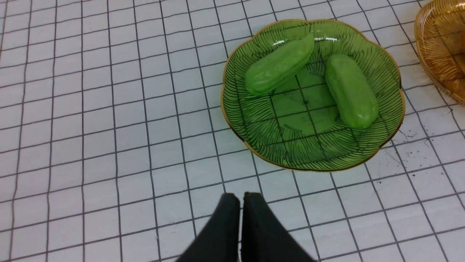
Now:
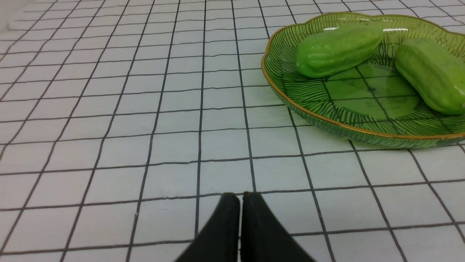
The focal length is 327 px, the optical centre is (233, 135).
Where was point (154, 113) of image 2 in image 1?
[146, 147]
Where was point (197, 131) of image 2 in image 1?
[182, 163]
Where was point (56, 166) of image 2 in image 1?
[91, 207]
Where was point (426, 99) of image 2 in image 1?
[342, 117]
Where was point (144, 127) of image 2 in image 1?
[142, 163]
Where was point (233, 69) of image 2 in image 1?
[198, 87]
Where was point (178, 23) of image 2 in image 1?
[138, 25]
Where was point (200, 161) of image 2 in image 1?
[189, 189]
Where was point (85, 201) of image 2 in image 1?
[122, 233]
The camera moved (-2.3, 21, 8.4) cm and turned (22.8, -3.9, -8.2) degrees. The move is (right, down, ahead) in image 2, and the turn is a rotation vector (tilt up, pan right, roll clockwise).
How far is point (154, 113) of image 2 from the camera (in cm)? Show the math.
Same point in image 1: (146, 147)
Lens distortion: small
With the camera's turn undone = (146, 147) rotated by (-22.8, 3.9, 8.2) degrees = (152, 272)
Parallax in y = 272 − 113 = 159 px
Pixels from centre = 272 − 135 = 137 px
Depth = (focal length × move down − pixels from centre × move ahead) / parallax = (327 × 21 − 137 × 8.4) / 159 = (6867 − 1150.8) / 159 = 5716.2 / 159 = 36.0 cm
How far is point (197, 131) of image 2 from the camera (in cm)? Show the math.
Same point in image 1: (182, 163)
Lens distortion: small
With the camera's turn undone = (182, 163) rotated by (-22.8, 3.9, 8.2) degrees = (186, 298)
Parallax in y = 298 − 131 = 167 px
Pixels from centre = 298 − 135 = 163 px
Depth = (focal length × move down − pixels from centre × move ahead) / parallax = (327 × 21 − 163 × 8.4) / 167 = (6867 − 1369.2) / 167 = 5497.8 / 167 = 32.9 cm
